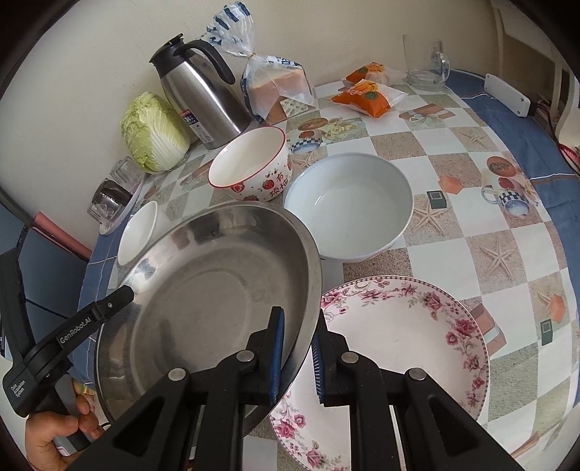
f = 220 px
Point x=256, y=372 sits 7.3 centimetres from the camera.
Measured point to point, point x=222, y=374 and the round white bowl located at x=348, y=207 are 19.2 centimetres apart.
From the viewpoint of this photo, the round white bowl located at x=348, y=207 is 21.7 centimetres away.
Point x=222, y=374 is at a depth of 6.6 centimetres.
